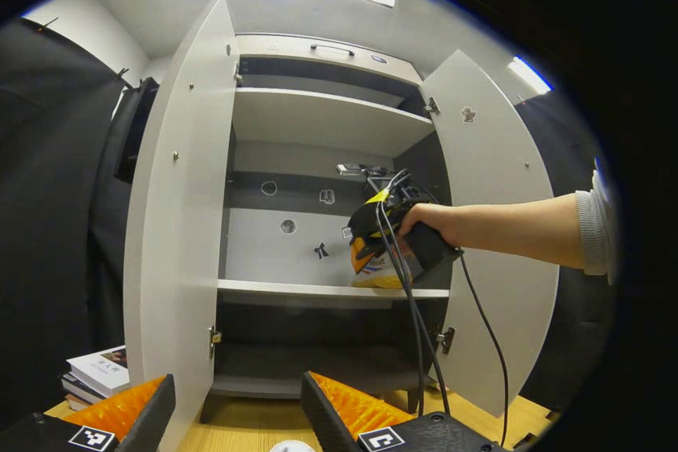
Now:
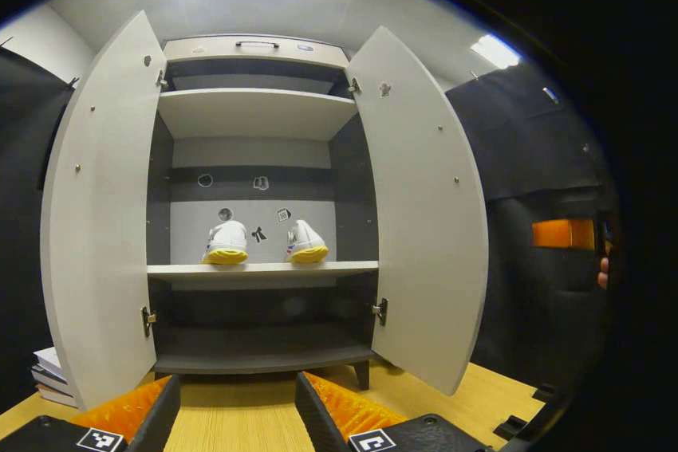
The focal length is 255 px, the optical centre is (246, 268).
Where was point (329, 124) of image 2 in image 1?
[399, 141]
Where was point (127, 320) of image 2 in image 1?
[195, 336]
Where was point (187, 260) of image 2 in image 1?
[245, 273]
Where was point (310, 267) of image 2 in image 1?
[383, 293]
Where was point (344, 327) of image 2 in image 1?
[402, 353]
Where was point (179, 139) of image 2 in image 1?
[241, 140]
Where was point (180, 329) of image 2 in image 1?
[234, 346]
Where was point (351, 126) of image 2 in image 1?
[424, 146]
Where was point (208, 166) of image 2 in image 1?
[273, 173]
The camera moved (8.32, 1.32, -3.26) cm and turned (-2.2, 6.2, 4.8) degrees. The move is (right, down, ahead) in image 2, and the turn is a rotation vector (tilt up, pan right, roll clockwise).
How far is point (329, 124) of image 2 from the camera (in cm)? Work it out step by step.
In image 1: (399, 141)
Lens distortion: too large to triangulate
Depth ~ 52.3 cm
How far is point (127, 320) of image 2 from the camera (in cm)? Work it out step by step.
In image 1: (195, 336)
Lens distortion: too large to triangulate
Depth ~ 32.3 cm
